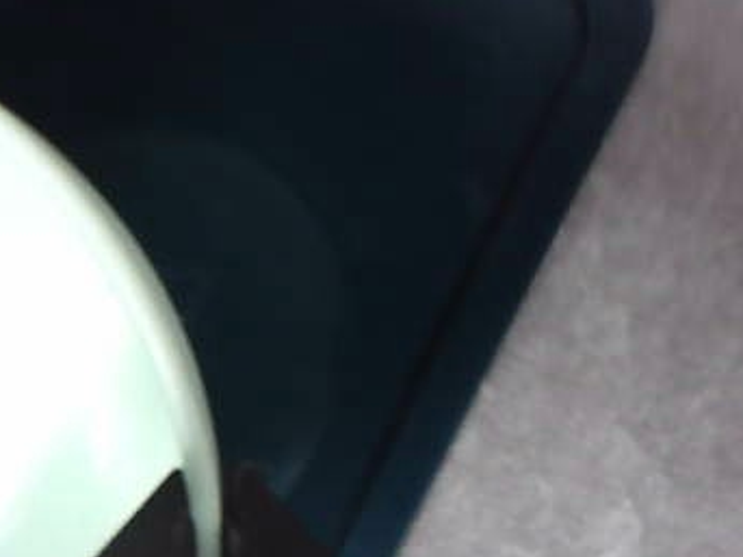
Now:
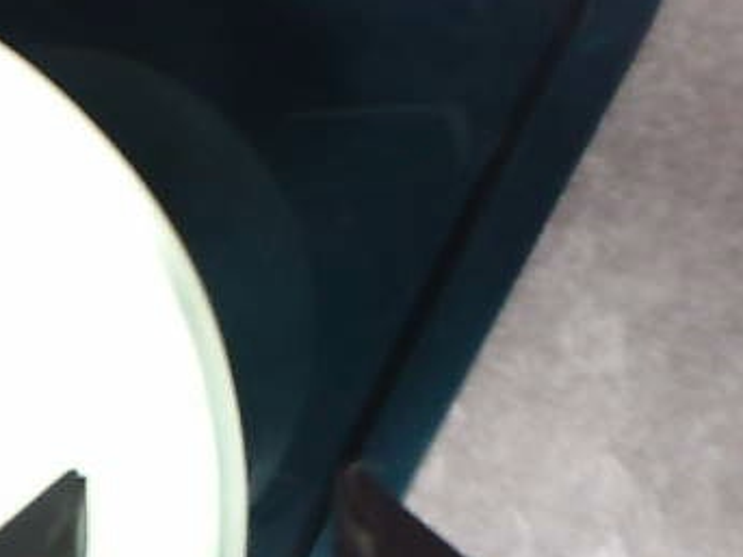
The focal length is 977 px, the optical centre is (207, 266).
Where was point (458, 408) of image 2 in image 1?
[487, 388]
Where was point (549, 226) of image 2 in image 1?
[562, 233]
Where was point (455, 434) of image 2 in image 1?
[486, 411]
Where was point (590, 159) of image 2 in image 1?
[595, 175]
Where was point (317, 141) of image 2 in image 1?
[367, 164]
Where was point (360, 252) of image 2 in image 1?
[404, 255]
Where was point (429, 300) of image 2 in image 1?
[463, 295]
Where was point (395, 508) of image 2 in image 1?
on the gripper
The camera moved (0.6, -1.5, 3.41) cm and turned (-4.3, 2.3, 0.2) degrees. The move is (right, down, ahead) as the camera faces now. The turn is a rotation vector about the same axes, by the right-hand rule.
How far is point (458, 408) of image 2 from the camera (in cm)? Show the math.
Match in image 1: (487, 388)
Lens distortion: small
Without the rotation = (487, 388) rotated by (4.3, -2.3, -0.2) degrees = (444, 312)
Disparity in y = 312 - 408 = -96 px
Pixels from centre = 312 - 266 = 46 px
Depth = (focal length × move down - pixels from centre × move ahead) / disparity = (977 × (-1.5) - 46 × 3.41) / (-96) = (-1465.5 - 156.86) / (-96) = -1622.36 / (-96) = 16.9 cm
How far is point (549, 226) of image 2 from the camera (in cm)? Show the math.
Match in image 1: (562, 233)
Lens distortion: small
Without the rotation = (562, 233) rotated by (4.3, -2.3, -0.2) degrees = (520, 159)
Disparity in y = 159 - 226 = -67 px
Pixels from centre = 159 - 266 = -107 px
Depth = (focal length × move down - pixels from centre × move ahead) / disparity = (977 × (-1.5) - (-107) × 3.41) / (-67) = (-1465.5 - (-364.87)) / (-67) = -1100.63 / (-67) = 16.4 cm
